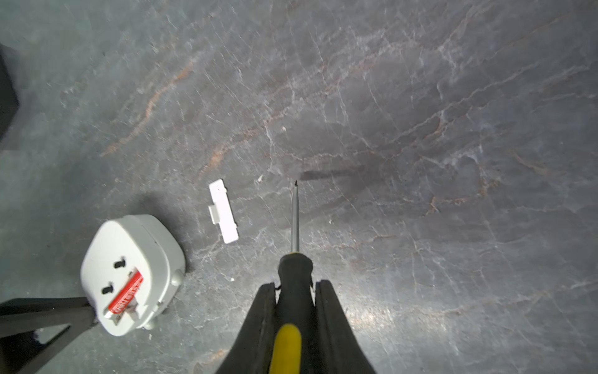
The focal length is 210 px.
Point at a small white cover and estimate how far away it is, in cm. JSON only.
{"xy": [223, 210], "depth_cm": 20.9}
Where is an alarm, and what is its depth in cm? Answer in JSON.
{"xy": [139, 239], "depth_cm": 20.1}
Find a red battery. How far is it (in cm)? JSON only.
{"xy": [126, 293], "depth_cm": 19.6}
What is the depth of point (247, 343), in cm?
6.4
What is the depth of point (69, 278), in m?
0.292
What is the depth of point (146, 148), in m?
0.250
